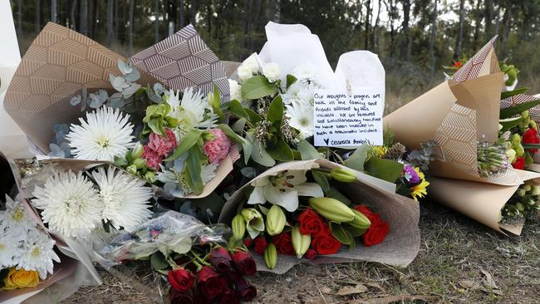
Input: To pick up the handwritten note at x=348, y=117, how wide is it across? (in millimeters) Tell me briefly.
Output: In reality, the handwritten note at x=348, y=117 is 139 mm wide.
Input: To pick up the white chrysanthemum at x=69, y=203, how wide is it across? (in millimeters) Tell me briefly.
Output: In reality, the white chrysanthemum at x=69, y=203 is 104 mm wide.
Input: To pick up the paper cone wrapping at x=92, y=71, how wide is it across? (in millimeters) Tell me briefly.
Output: In reality, the paper cone wrapping at x=92, y=71 is 370 mm wide.
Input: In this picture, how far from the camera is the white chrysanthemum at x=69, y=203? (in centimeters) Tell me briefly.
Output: The depth of the white chrysanthemum at x=69, y=203 is 112.3 cm.
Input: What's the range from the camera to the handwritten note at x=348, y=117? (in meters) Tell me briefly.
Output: The distance between the lens and the handwritten note at x=348, y=117 is 1.433 m.
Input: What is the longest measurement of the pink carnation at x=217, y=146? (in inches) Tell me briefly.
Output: The true length of the pink carnation at x=217, y=146, not its pixel size, is 2.3 in.
